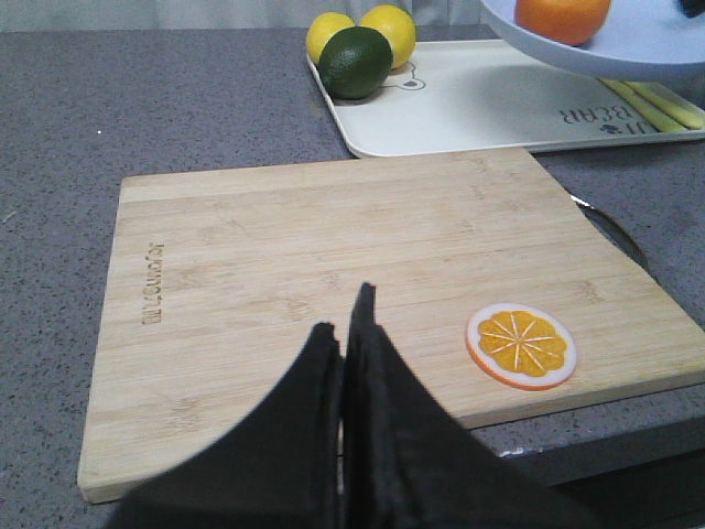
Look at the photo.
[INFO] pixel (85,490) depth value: 0.23 m
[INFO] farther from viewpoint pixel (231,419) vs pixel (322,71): pixel (322,71)
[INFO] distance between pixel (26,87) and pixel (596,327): 0.57 m
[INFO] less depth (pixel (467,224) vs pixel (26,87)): pixel (467,224)
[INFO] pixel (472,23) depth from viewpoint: 0.80 m
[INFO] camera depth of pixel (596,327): 0.31 m
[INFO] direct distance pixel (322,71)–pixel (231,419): 0.39 m
